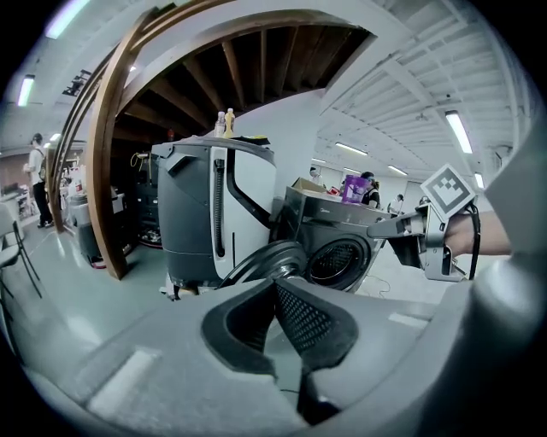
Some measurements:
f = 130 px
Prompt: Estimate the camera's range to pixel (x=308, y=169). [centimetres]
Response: It's 189.4 cm away.

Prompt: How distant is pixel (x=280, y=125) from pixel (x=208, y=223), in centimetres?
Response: Around 173.7 cm.

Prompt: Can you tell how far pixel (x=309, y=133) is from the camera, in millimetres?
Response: About 1710 mm.

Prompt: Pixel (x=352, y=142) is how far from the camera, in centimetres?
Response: I'd estimate 326.4 cm.

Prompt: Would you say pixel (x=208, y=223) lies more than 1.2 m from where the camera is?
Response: no

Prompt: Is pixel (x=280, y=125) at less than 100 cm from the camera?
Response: no

